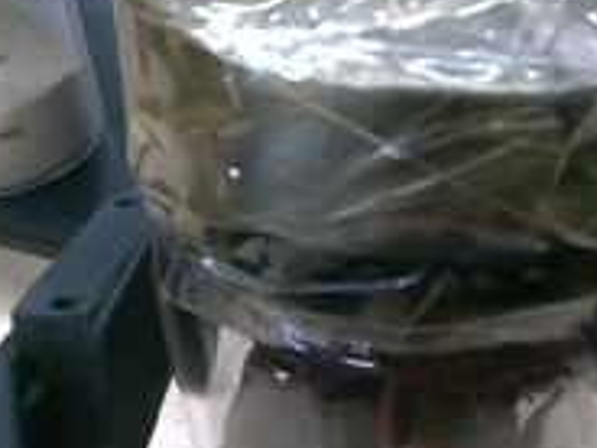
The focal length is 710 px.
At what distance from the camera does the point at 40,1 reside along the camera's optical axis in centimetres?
23.3

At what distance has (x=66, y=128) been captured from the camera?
0.863ft

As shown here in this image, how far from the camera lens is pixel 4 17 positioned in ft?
0.736

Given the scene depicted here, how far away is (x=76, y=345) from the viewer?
7.3cm

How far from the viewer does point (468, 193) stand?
5.6 centimetres

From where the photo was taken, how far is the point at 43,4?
234mm

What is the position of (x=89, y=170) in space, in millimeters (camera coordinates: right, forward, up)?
(-81, 277, 21)

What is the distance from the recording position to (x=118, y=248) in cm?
8.5

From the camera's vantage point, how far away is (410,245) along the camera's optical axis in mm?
59

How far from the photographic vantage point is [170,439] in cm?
22.2
